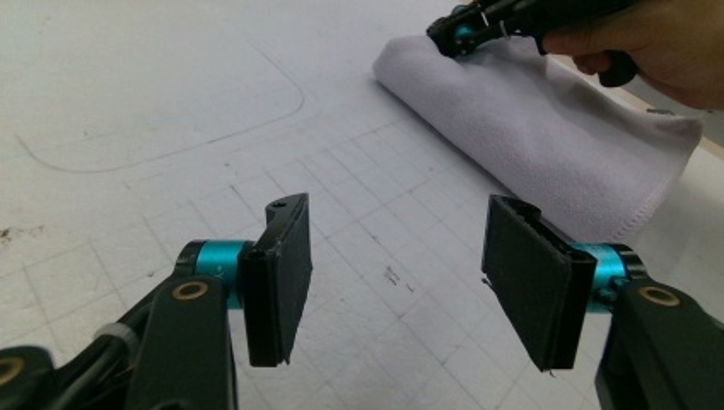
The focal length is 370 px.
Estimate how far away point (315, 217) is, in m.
0.172
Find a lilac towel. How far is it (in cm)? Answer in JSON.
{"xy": [586, 156], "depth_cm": 20.6}
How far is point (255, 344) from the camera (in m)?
0.075
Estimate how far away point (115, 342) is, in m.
0.063
